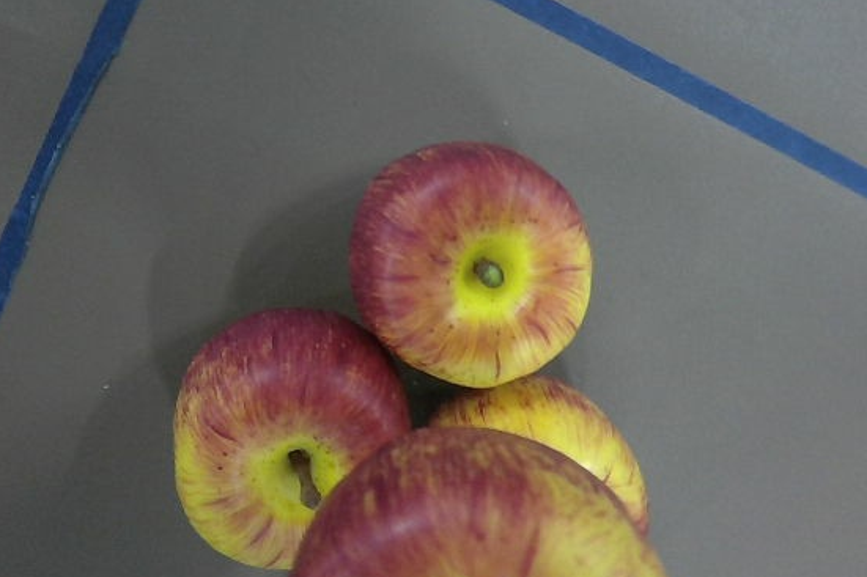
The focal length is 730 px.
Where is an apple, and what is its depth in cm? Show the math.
Pixel: (290, 396)
Opposite edges: (189, 521), (359, 326)
Size in pixels = √((359 - 189)² + (521 - 326)²) = 259 px
Physical size ≈ 6.9 cm
Distance = focal length × physical size / size in pixels = 730 × 6.9 / 259 = 19.4 cm
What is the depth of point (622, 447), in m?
0.215
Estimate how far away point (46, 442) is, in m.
0.242
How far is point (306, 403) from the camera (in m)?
0.191
